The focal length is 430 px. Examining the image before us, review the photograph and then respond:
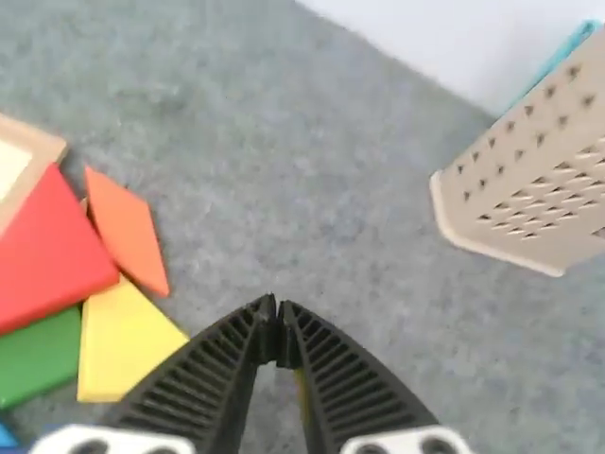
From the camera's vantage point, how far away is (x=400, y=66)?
42.3 centimetres

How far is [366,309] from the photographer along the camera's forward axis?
251mm

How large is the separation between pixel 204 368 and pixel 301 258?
0.517ft

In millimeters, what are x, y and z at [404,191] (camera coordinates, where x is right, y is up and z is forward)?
(81, 23, 328)

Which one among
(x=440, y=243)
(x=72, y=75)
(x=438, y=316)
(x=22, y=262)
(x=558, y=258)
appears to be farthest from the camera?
(x=558, y=258)

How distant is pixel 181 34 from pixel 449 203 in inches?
9.65

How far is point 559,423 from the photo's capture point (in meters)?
0.282

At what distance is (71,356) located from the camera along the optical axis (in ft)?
0.578

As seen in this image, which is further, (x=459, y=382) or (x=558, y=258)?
(x=558, y=258)

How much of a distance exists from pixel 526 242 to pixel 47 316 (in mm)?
342

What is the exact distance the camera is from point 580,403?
0.985 feet

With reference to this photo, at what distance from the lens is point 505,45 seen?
48.0 cm

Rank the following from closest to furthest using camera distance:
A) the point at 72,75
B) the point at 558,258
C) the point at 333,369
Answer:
1. the point at 333,369
2. the point at 72,75
3. the point at 558,258

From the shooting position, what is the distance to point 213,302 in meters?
0.214

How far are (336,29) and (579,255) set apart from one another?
29.3 centimetres

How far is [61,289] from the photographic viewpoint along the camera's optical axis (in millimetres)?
185

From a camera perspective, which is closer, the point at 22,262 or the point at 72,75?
the point at 22,262

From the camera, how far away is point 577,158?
0.876 feet

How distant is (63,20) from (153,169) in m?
0.113

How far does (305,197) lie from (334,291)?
0.064 meters

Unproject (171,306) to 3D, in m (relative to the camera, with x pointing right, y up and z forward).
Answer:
(-0.060, -0.040, 0.204)

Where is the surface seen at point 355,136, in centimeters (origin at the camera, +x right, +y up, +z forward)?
(4.5, 6.7, 33.6)

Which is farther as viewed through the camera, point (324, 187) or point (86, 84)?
point (324, 187)
